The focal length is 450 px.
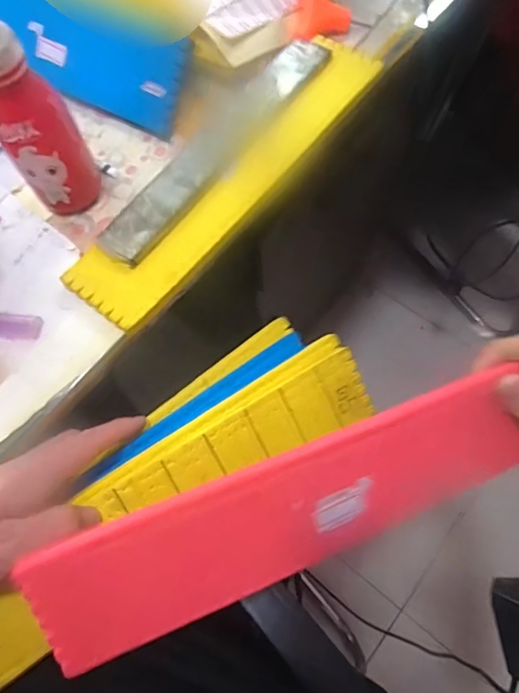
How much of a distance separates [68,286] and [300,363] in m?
0.20

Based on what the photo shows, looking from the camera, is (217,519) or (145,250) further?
(145,250)

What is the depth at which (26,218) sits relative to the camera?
15.74 inches

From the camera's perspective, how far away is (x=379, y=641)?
83.5cm

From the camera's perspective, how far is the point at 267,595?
373 millimetres

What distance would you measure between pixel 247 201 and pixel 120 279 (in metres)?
0.12

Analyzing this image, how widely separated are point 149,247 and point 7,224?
143 mm

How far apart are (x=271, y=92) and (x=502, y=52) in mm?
484

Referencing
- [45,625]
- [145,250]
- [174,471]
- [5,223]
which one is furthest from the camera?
[5,223]

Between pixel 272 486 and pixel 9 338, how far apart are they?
0.24m

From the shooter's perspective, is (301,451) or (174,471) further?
(174,471)

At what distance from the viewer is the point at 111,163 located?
1.372 ft

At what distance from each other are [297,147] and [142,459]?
0.945ft

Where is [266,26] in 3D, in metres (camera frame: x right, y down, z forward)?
(0.006, -0.294, 0.434)

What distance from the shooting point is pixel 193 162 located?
38.9 cm

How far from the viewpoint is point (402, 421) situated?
0.932 ft

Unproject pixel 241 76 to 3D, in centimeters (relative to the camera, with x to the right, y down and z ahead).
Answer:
(-1.7, -24.2, 42.1)

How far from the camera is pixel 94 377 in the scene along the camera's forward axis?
0.35 metres

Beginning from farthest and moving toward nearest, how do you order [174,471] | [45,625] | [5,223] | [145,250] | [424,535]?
[424,535] > [5,223] > [145,250] > [174,471] > [45,625]

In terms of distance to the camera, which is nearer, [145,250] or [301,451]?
[301,451]

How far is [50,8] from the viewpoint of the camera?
45.5cm

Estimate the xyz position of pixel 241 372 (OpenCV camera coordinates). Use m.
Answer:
(-0.016, 0.022, 0.384)

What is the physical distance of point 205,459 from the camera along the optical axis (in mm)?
326
